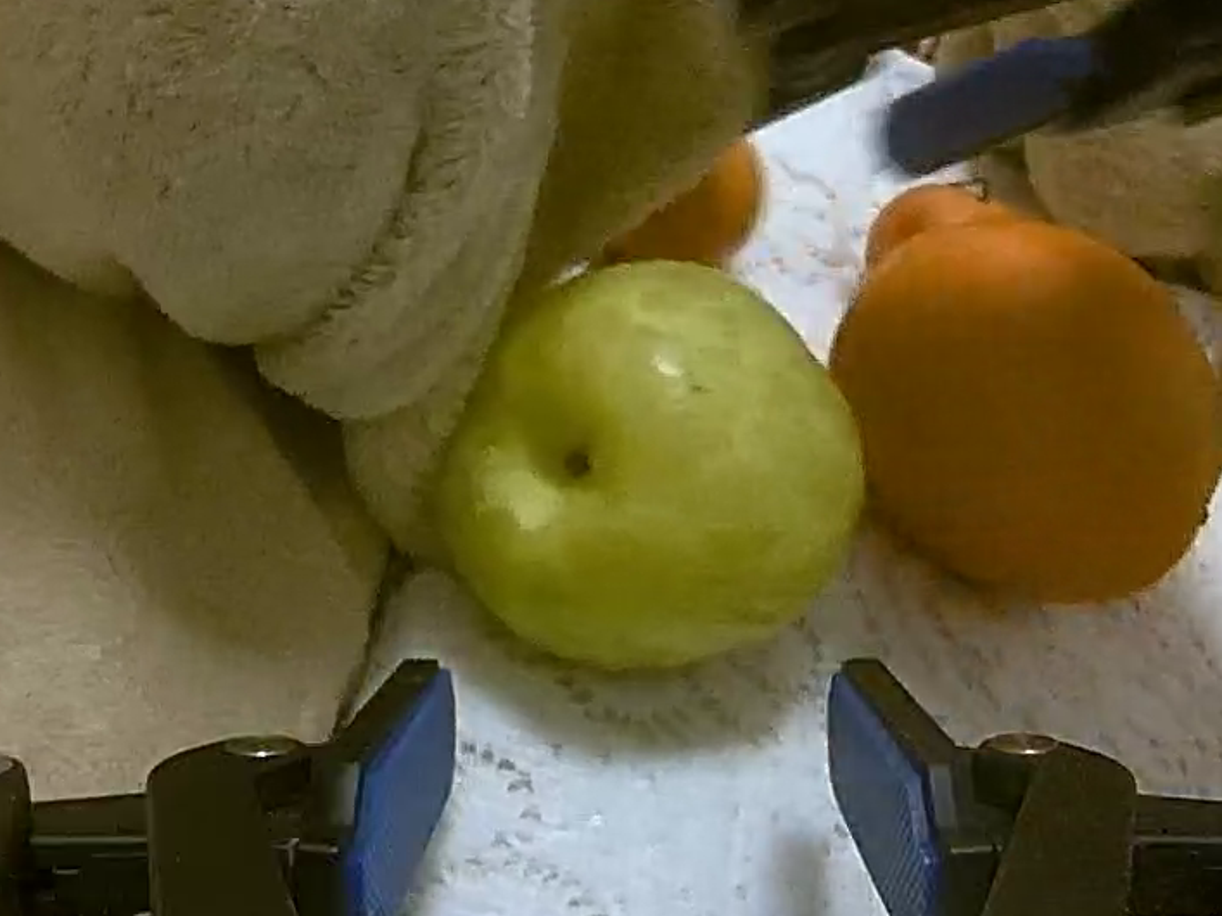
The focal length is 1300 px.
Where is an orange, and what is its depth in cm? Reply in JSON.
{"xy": [1029, 393], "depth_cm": 21.7}
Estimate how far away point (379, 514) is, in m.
0.189
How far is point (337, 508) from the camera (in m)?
0.185
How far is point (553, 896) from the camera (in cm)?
16.1
